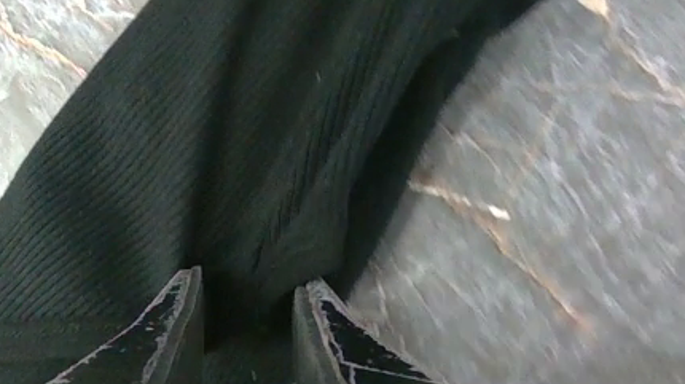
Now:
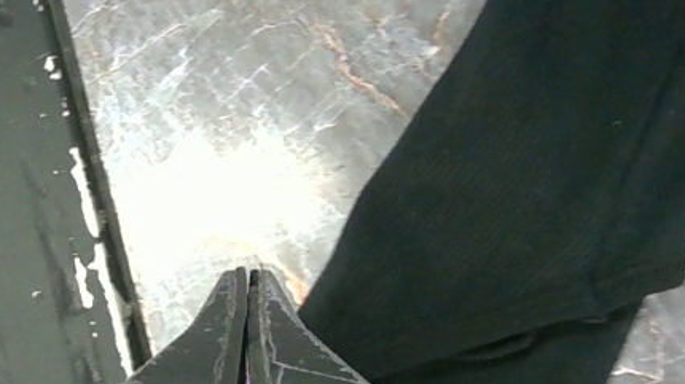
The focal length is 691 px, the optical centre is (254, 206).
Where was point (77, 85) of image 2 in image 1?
out of view
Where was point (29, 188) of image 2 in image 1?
out of view
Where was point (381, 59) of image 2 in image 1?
[41, 7]
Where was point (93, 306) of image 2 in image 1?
out of view
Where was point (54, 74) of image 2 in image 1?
out of view
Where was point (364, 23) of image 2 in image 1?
out of view
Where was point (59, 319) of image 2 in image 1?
out of view
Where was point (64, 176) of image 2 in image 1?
out of view
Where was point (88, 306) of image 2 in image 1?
out of view
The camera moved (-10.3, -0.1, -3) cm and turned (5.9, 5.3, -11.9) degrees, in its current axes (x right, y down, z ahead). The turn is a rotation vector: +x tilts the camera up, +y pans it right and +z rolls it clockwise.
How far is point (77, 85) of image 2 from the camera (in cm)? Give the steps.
Same point in image 1: out of view, so can't triangulate
Depth by eye ≈ 22.9 cm
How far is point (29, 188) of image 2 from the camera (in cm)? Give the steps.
Same point in image 1: out of view, so can't triangulate
Depth by eye ≈ 22.4 cm
